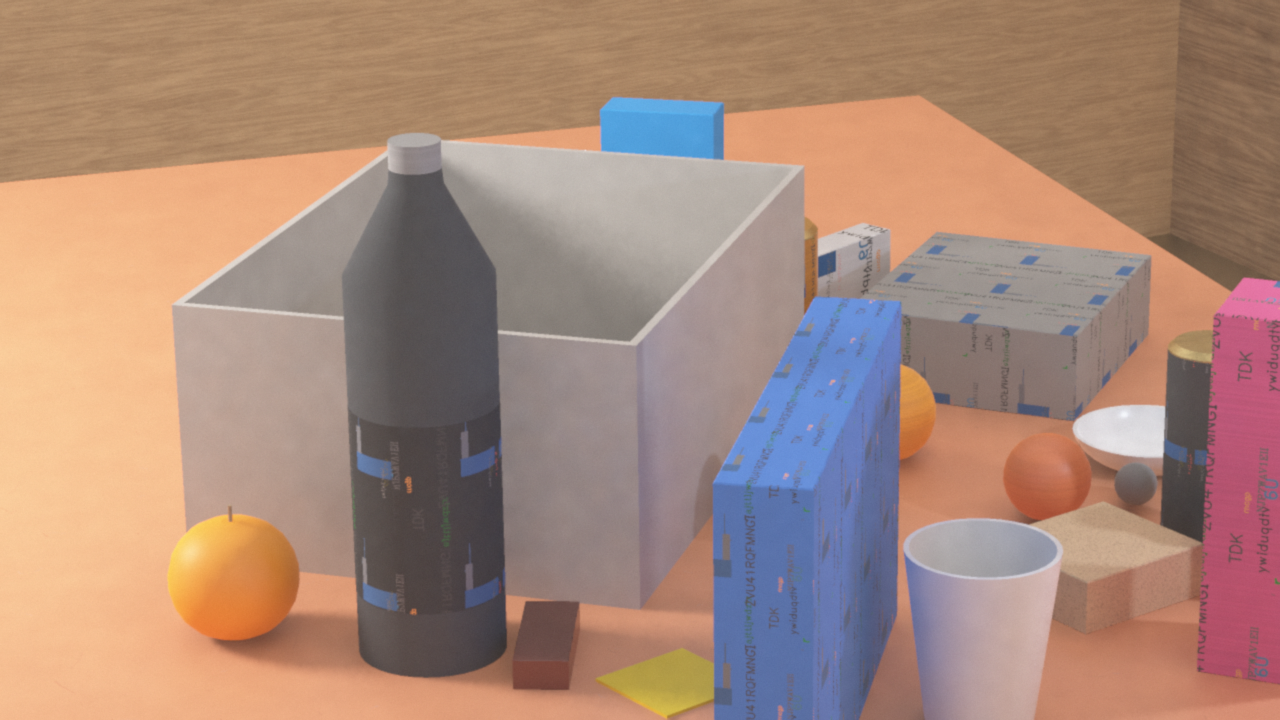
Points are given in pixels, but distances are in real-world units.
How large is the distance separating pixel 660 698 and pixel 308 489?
29.5 centimetres

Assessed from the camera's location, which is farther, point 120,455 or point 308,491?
point 120,455

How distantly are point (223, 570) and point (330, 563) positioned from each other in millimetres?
138

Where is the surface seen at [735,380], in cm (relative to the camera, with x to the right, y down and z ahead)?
(6.3, 1.4, 213.6)

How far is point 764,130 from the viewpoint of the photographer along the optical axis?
3.00 meters

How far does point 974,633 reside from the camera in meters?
1.76

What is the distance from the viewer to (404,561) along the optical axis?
1854 millimetres

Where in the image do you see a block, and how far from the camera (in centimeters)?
(546, 645), 187.2 centimeters

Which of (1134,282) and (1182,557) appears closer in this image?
(1182,557)

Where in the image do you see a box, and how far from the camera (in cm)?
[811,523], 161.1 cm

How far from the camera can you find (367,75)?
16.049 ft

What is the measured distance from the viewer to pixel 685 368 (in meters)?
2.02

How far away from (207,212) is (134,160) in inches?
79.97

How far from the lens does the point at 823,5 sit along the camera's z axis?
521.6cm

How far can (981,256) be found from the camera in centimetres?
241.5

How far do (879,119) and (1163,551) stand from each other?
3.732 ft

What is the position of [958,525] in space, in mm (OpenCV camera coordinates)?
(180, 93, 1821)

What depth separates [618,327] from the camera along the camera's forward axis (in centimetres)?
234.5
